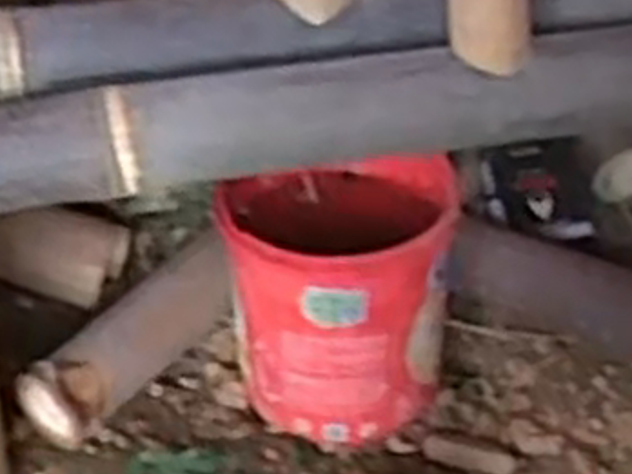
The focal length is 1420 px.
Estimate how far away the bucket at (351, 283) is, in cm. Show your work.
Opposite edges: (337, 167), (337, 448)
Real span ≈ 17.6 cm
Span in the image = 448 - 167 = 281 px
Depth = focal length * real span / span in the image = 1420 * 17.6 / 281 = 88.9 cm
